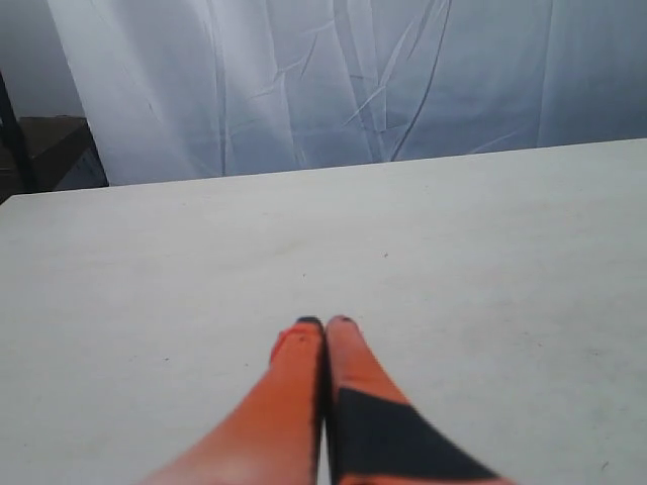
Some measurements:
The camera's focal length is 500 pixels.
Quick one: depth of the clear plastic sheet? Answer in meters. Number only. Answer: 0.764
